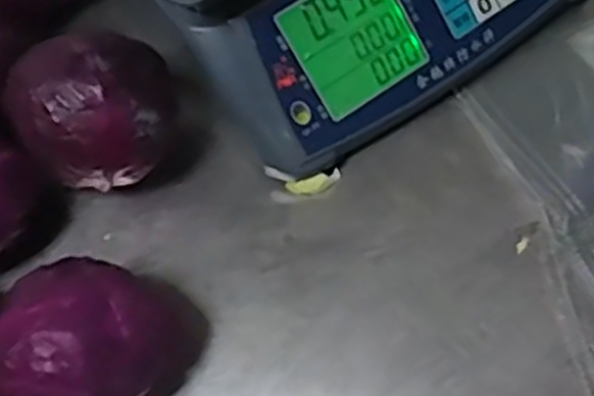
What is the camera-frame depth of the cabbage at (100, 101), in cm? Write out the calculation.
Edge pixels: (2, 106), (177, 106)
Real size across the line of sight ~ 12.3 cm
Size in the image = 177 - 2 = 175 px
Focal length ~ 770 px
Depth = focal length * real size / size in the image = 770 * 12.3 / 175 = 54.1 cm
